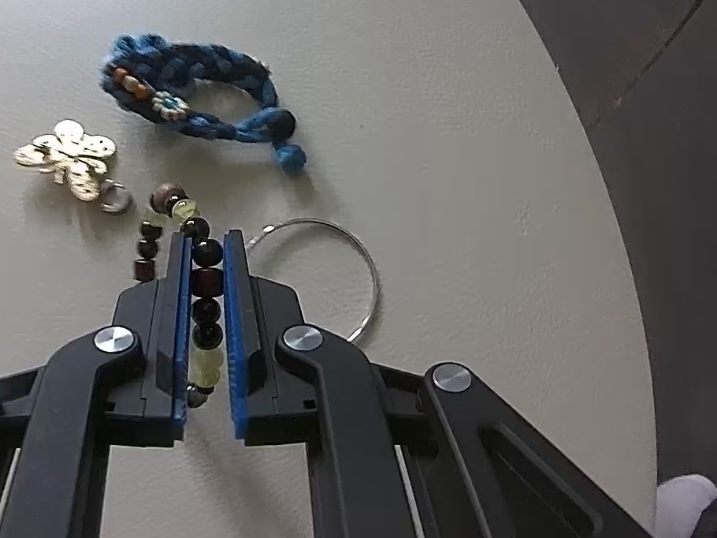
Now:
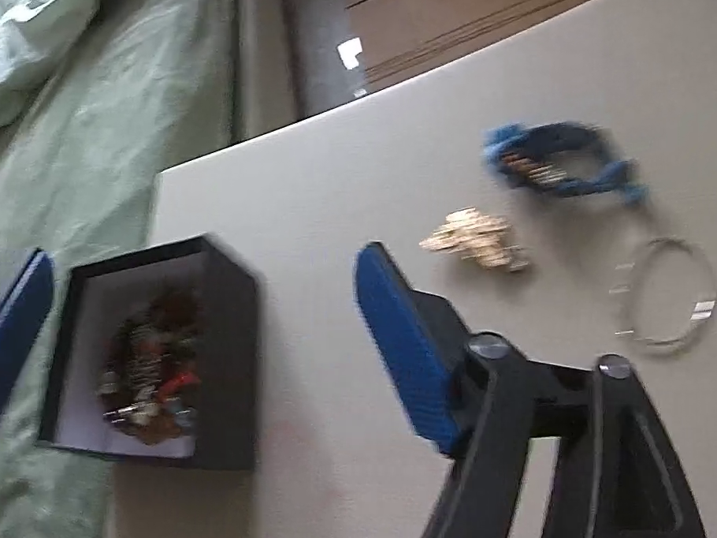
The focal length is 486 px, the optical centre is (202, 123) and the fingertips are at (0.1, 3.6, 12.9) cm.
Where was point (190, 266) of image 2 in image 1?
out of view
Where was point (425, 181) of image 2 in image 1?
[44, 84]
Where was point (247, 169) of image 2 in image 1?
out of view
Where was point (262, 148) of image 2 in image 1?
out of view
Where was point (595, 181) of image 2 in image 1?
[237, 126]
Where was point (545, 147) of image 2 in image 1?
[186, 71]
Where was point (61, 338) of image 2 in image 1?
out of view
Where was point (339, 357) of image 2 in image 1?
out of view
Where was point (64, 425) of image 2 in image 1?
out of view
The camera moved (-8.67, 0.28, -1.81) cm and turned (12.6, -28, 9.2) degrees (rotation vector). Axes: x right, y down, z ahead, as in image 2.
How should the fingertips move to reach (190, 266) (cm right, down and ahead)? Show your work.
Match in image 1: out of view, so can't triangulate
Depth by eye ≈ 26.1 cm
Right of the camera ≈ -0.7 cm
Down from the camera ≈ 7.9 cm
Offset = (right, down, depth) - fingertips = (-0.7, 7.9, 26.1) - (0.1, 3.6, 12.9) = (-0.8, 4.3, 13.2) cm
Between the fingers? no
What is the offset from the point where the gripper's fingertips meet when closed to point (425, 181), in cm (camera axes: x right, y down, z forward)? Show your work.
Match in image 1: (44, 84)
Lens distortion: too large to triangulate
Depth by eye ≈ 25.0 cm
Right of the camera ≈ 12.5 cm
Down from the camera ≈ 3.3 cm
Offset = (right, down, depth) - fingertips = (12.5, 3.3, 25.0) - (0.1, 3.6, 12.9) = (12.4, -0.3, 12.1) cm
Between the fingers? no
